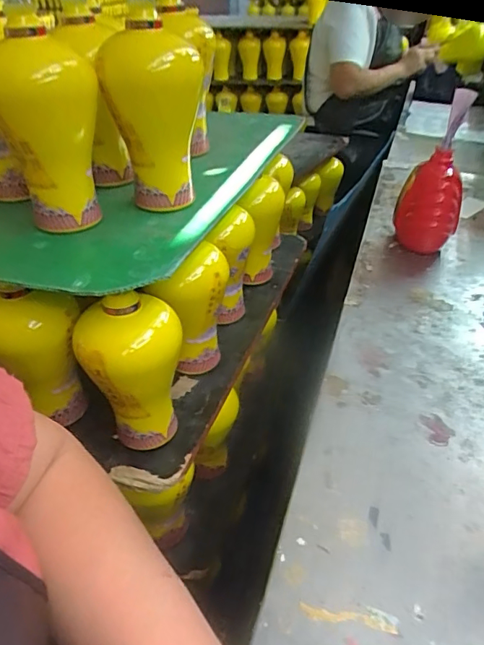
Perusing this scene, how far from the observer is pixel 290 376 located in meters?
1.004

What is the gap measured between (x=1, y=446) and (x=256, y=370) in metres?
0.714

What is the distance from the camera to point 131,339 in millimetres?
471

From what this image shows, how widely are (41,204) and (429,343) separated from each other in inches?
18.23

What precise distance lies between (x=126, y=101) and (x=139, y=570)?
438 millimetres

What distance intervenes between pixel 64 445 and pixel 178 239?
240mm

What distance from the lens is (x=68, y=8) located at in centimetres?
50.2

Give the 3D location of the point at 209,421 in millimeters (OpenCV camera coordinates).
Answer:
(-39, 119, 588)

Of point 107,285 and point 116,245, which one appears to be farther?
point 116,245

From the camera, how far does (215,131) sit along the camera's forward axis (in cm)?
71.4

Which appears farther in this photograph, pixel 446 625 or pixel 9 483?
pixel 446 625

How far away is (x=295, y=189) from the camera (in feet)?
3.775

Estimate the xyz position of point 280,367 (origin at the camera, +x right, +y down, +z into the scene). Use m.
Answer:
(0.080, 0.093, 1.021)

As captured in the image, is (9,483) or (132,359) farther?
(132,359)

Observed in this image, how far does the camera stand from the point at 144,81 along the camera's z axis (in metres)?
0.473

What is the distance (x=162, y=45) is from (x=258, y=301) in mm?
442

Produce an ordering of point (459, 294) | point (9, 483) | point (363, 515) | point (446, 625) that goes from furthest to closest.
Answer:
1. point (459, 294)
2. point (363, 515)
3. point (446, 625)
4. point (9, 483)

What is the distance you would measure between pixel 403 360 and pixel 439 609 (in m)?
0.282

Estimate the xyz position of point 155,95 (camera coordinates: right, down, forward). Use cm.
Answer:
(-8.3, -21.8, 47.9)

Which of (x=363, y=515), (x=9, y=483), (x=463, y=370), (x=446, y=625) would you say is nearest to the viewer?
(x=9, y=483)

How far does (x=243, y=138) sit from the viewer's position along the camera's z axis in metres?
0.697

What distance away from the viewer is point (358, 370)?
0.559 meters

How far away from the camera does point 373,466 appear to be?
17.65 inches
